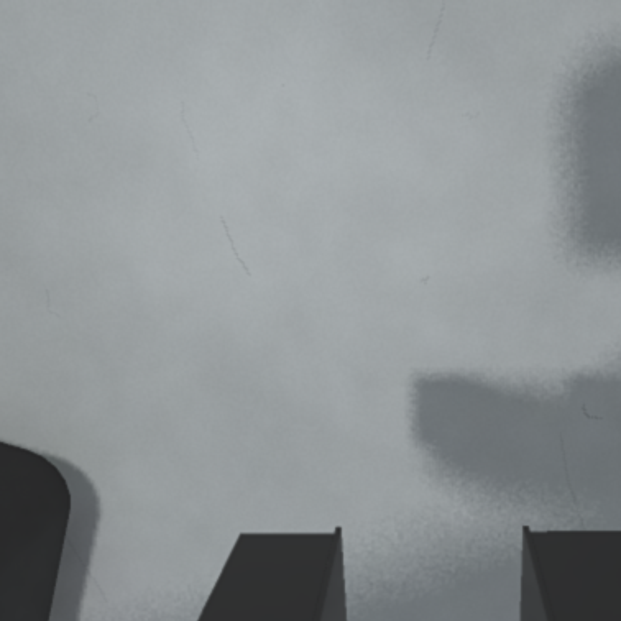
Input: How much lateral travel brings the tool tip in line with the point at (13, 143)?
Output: 10.4 cm left.
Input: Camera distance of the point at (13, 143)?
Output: Approximately 17.7 cm.
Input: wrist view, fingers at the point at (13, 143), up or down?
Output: Up.
